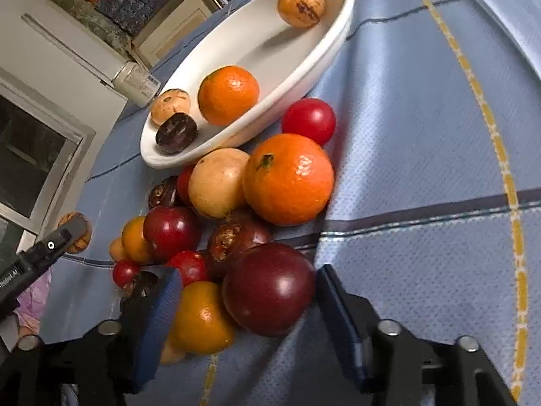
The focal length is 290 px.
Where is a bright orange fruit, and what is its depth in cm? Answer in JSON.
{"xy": [288, 174], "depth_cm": 12.4}
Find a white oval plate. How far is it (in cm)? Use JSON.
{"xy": [286, 59], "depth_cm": 23.1}
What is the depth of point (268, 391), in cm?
11.2
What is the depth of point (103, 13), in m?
1.327
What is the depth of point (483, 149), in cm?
9.4
